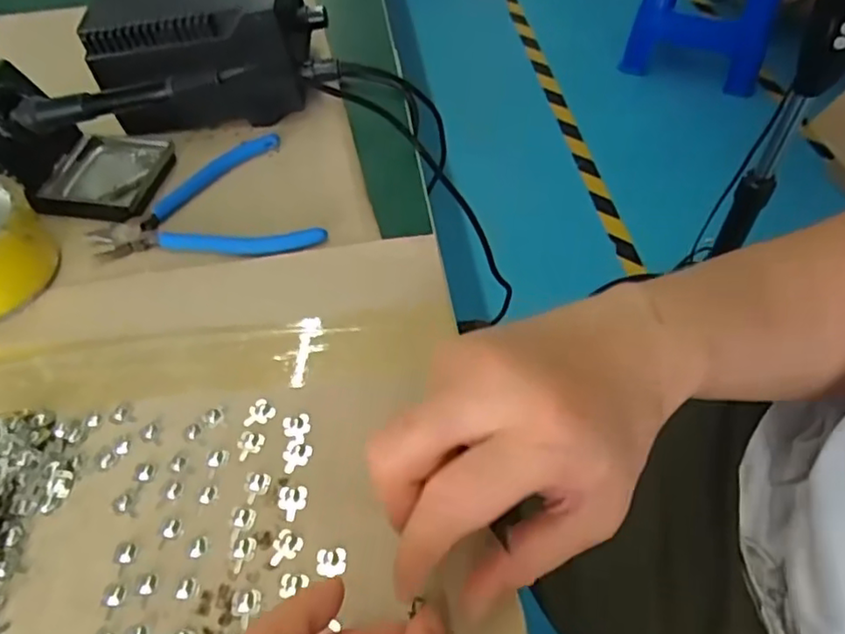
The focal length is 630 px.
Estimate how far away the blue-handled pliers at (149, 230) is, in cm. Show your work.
Edges: (87, 240), (280, 141)
Real size across the line of sight ≈ 14.6 cm
Apparent size = √((280 − 87)² + (240 − 141)²) = 217 px
Distance = focal length × real size ÷ apparent size = 630 × 14.6 ÷ 217 = 42.4 cm
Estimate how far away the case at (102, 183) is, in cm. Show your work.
Edges: (29, 199), (173, 143)
Real size across the line of sight ≈ 10.6 cm
Apparent size = √((173 − 29)² + (199 − 143)²) = 155 px
Distance = focal length × real size ÷ apparent size = 630 × 10.6 ÷ 155 = 43.1 cm
